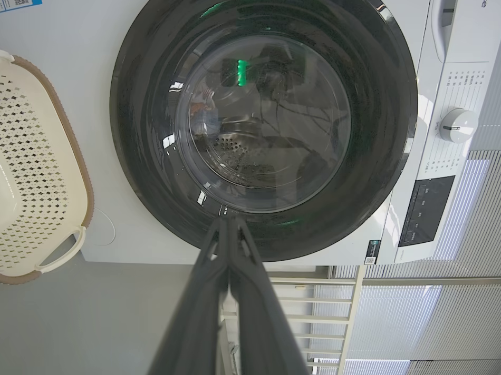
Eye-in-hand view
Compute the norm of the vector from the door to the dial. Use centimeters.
I'd say 10.4 centimeters.
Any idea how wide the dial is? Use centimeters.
Somewhere near 4.9 centimeters.
